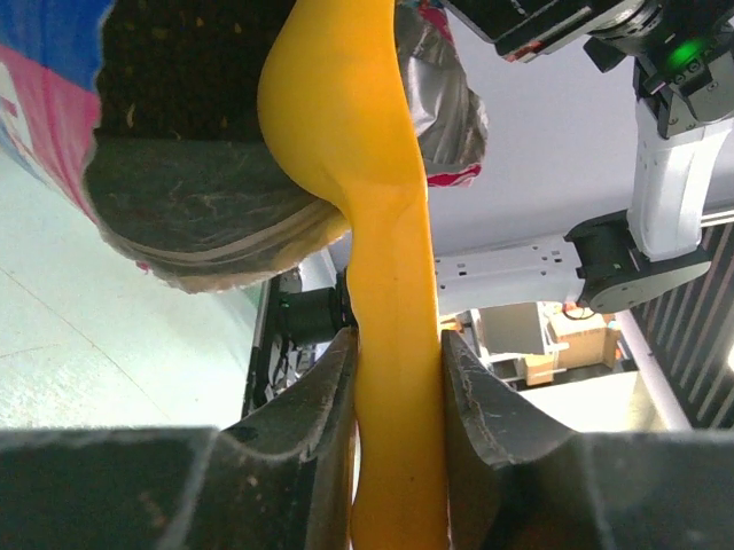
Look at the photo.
> Work out how far the orange scoop at x=376, y=218 is from pixel x=123, y=276. Give it in meters. Just the number.
0.247
> Give the depth of pixel x=728, y=147 relative to the camera. Give it in meters. Just the number.
0.781
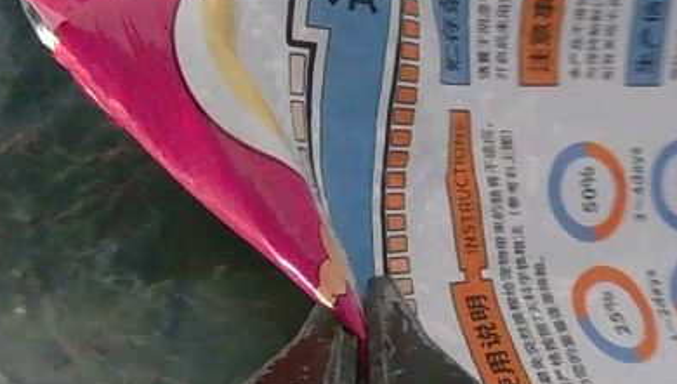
> Work out how far the bag at x=596, y=92 is from pixel x=282, y=23. Give it in meters. Just the number.
0.100
> Give the depth of the bag at x=596, y=92 relative to the camera. Give it in meters. Just the number.
0.198
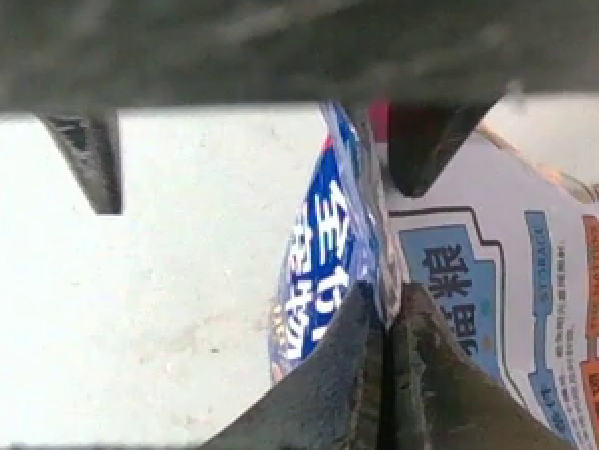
> Work out how far the bag at x=581, y=295 is from pixel x=537, y=249. Give it in meters. Just the number.
0.024
> Give the depth of the bag at x=581, y=295 relative to the camera. Give it in meters. Just the number.
0.226
